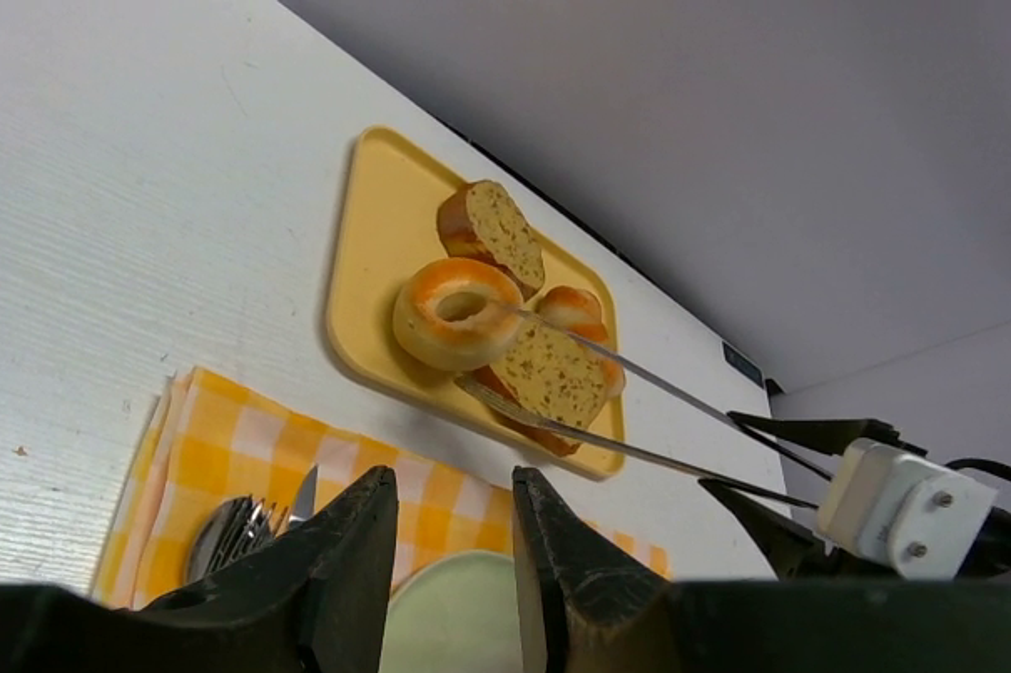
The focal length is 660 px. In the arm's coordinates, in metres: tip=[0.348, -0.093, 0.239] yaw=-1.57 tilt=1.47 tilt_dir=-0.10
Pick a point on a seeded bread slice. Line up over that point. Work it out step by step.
Seeded bread slice: at (483, 226)
Spot straight below the gripper: (122, 628)
Gap right in the image: about 0.172 m
Gap up in the image: about 0.335 m
Image right, in the arm's axes = (cos(yaw), sin(yaw)) = (cos(-1.57), sin(-1.57)) = (0.001, -1.000)
Image up, in the arm's axes = (-sin(yaw), cos(yaw)) = (1.000, 0.001)
Move = gap right * image right + gap up * image up = 0.172 * (0.001, -1.000) + 0.335 * (1.000, 0.001) = (0.335, -0.172) m
New position = tip + move = (0.348, -0.093) + (0.335, -0.172) = (0.683, -0.265) m
Distance to move = sqrt(0.335^2 + (-0.172)^2) = 0.377 m
Lined up before the move (within 0.02 m)? 0.377 >= 0.02, so no
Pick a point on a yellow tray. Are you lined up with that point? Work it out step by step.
Yellow tray: at (398, 184)
Spot straight below the gripper: (122, 628)
Gap right in the image: about 0.104 m
Gap up in the image: about 0.352 m
Image right, in the arm's axes = (cos(yaw), sin(yaw)) = (cos(-1.57), sin(-1.57)) = (0.001, -1.000)
Image up, in the arm's axes = (-sin(yaw), cos(yaw)) = (1.000, 0.001)
Move = gap right * image right + gap up * image up = 0.104 * (0.001, -1.000) + 0.352 * (1.000, 0.001) = (0.352, -0.104) m
New position = tip + move = (0.348, -0.093) + (0.352, -0.104) = (0.700, -0.197) m
Distance to move = sqrt(0.352^2 + (-0.104)^2) = 0.367 m
Lined up (within 0.02 m)? 0.367 >= 0.02, so no
